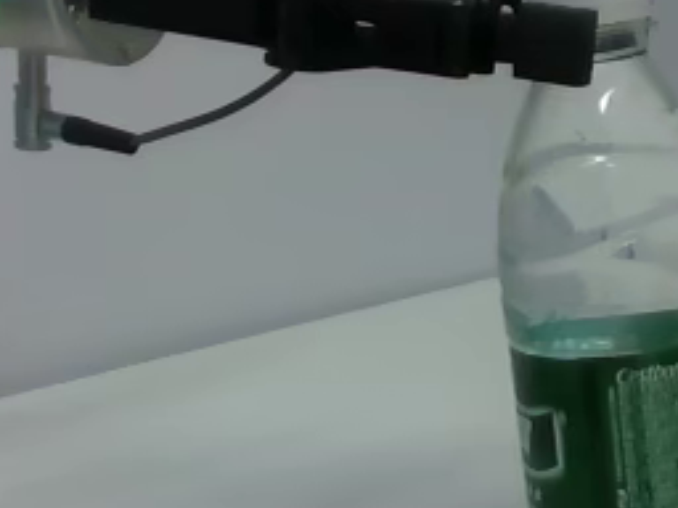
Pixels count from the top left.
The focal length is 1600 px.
### which of the spot at (x=80, y=482) and the bottle seen at (x=629, y=427) does the camera see from farther away
the spot at (x=80, y=482)

### which of the spot at (x=483, y=493) and the spot at (x=72, y=347) does the camera see from farther away
the spot at (x=72, y=347)

### which of the spot at (x=165, y=451) and the spot at (x=237, y=223) does the camera see from farther away
the spot at (x=237, y=223)

### which of the spot at (x=266, y=469) and the spot at (x=361, y=14) does the camera see from farther away
the spot at (x=266, y=469)

### Length of the straight line joining the spot at (x=80, y=482) and the bottle seen at (x=629, y=427) in inches?
13.3 in

